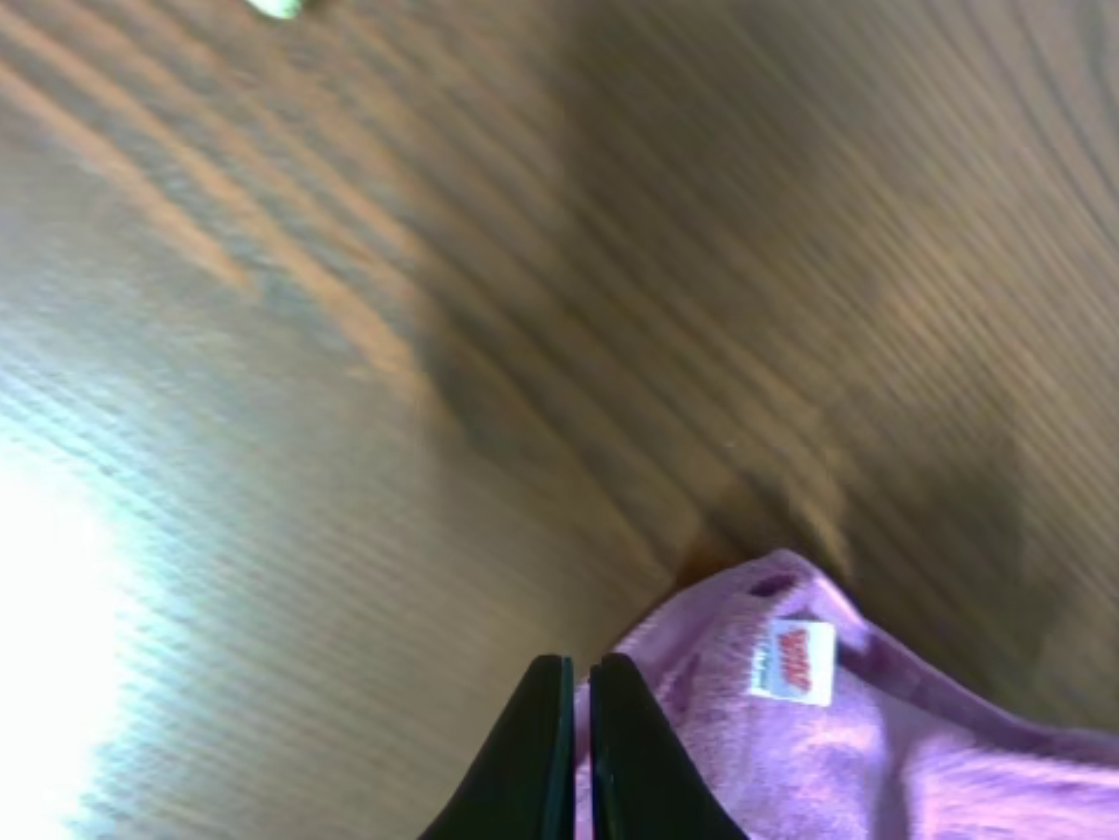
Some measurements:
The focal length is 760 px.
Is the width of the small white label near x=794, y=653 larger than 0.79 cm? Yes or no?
yes
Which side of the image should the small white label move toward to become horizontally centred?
left
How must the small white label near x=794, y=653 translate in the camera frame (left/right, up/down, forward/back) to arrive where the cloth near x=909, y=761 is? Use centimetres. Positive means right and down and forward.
3.5, 3.4, 1.6
